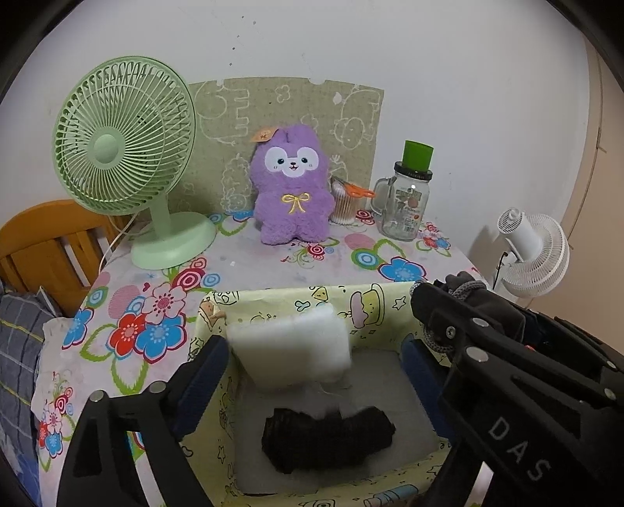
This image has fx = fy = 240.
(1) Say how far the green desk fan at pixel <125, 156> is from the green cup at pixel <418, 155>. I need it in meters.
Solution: 0.430 m
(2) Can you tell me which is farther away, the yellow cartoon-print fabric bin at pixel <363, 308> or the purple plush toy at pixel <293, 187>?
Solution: the purple plush toy
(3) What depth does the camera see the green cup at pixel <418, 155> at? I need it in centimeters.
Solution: 34.8 cm
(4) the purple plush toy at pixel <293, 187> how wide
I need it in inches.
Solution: 4.9 in
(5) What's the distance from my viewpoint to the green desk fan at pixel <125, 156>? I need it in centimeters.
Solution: 18.5 cm
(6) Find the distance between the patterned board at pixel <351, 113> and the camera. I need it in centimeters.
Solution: 40.5 cm
